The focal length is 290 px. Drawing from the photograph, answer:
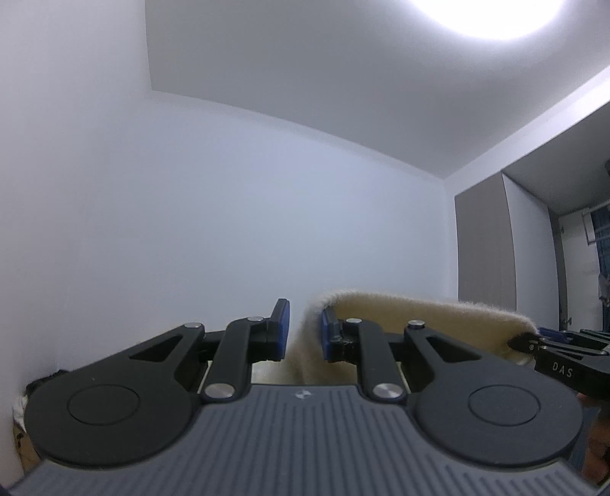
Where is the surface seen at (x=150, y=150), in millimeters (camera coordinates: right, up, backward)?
(-908, 535, -1452)

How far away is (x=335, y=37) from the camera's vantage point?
107.9 cm

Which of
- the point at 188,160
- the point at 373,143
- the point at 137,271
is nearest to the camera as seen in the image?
the point at 137,271

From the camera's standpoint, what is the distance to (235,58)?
1248 mm

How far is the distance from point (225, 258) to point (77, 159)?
912mm

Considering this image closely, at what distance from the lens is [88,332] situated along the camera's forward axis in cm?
109.2

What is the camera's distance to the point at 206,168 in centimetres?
152.7

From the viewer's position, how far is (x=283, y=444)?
0.148 ft

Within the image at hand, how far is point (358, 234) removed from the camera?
1.690 meters

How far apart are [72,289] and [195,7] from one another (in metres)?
1.524

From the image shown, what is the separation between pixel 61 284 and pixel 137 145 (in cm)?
92.1

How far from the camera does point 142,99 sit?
4.561ft

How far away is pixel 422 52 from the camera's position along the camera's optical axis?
1054 mm

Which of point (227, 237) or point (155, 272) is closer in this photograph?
point (155, 272)

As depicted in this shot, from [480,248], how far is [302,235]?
116.3 centimetres

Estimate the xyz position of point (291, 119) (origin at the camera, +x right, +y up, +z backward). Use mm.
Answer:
(-79, 772, -1708)

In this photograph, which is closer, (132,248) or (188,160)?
(132,248)

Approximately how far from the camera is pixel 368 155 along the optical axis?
1.857 m

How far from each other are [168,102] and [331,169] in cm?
116.1

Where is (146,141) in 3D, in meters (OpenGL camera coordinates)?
(-0.949, 0.597, -1.453)

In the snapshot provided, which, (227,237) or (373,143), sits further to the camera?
(373,143)

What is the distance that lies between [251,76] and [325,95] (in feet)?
1.423

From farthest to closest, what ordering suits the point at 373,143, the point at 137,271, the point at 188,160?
the point at 373,143
the point at 188,160
the point at 137,271
